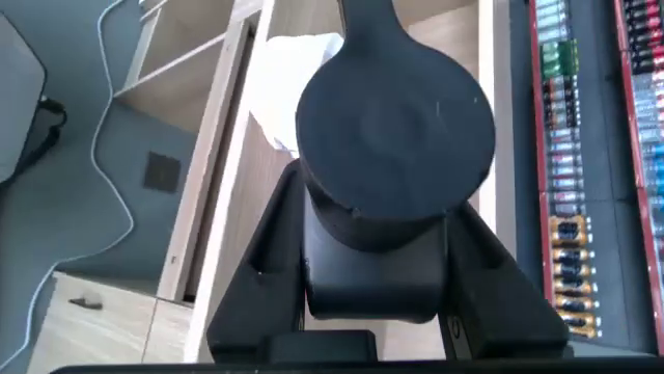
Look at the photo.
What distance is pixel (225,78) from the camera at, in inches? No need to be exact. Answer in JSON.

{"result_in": 23}

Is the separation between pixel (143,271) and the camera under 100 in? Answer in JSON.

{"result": true}

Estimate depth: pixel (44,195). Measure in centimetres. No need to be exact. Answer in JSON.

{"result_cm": 83}

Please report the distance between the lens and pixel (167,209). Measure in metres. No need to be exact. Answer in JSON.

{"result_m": 1.08}

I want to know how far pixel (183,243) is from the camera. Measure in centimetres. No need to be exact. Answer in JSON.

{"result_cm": 48}

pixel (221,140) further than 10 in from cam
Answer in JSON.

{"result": true}

